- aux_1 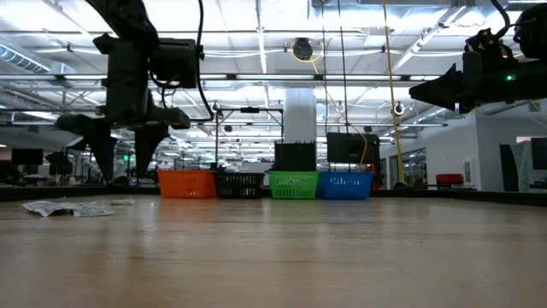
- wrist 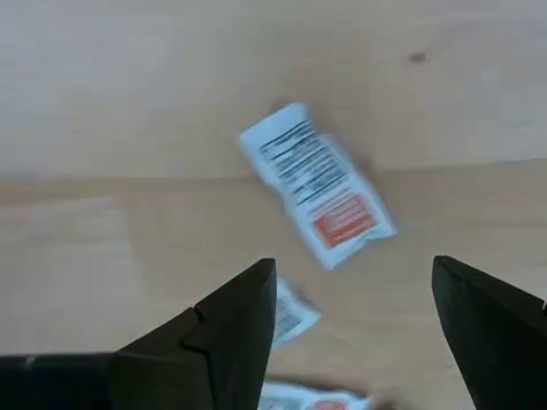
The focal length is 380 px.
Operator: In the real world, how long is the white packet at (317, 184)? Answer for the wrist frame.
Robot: 59 millimetres
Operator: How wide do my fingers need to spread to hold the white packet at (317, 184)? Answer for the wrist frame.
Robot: 29 millimetres
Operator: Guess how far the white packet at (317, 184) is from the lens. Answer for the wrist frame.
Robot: 132 millimetres
